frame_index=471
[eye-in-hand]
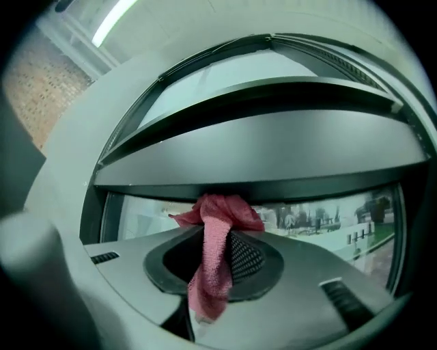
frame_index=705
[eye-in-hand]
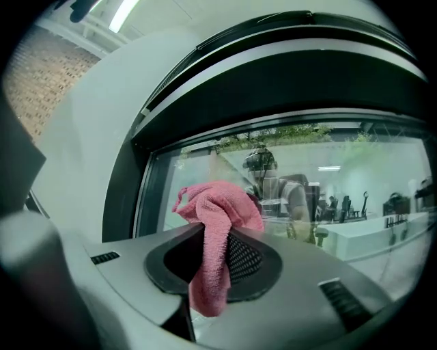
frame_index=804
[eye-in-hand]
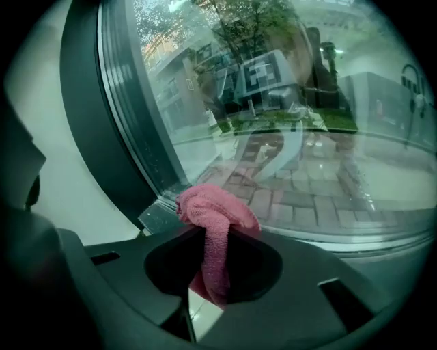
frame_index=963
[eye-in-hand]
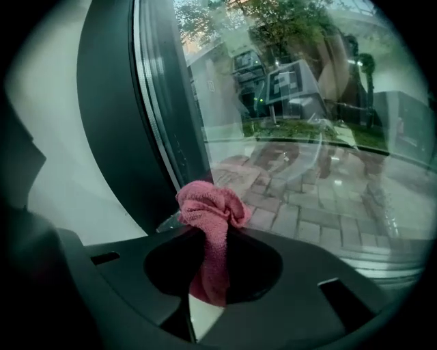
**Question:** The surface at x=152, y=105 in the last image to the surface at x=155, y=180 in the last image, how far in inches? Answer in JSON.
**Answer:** {"value_in": 4.9}

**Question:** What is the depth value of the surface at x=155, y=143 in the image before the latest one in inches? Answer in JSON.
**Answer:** {"value_in": 9.8}

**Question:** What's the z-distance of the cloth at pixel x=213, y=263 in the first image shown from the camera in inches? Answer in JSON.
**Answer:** {"value_in": 3.2}

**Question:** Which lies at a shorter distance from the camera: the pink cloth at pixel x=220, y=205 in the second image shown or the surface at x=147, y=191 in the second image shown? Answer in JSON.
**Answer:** {"value": "pink cloth at pixel x=220, y=205 in the second image shown"}

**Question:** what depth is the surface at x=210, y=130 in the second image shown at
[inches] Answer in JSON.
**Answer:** {"value_in": 7.0}

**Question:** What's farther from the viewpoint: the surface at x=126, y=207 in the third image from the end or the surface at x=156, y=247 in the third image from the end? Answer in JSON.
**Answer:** {"value": "surface at x=126, y=207 in the third image from the end"}

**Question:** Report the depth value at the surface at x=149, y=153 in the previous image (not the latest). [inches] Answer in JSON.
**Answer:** {"value_in": 9.3}

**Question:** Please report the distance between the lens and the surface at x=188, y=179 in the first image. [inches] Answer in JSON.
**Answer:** {"value_in": 3.0}

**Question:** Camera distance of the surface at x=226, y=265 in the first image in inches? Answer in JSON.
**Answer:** {"value_in": 3.3}

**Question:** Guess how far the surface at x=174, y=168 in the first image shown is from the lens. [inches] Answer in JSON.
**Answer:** {"value_in": 3.3}

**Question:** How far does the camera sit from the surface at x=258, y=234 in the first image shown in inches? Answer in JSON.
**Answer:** {"value_in": 3.0}

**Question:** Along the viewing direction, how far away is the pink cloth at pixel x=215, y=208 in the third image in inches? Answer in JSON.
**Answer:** {"value_in": 3.7}

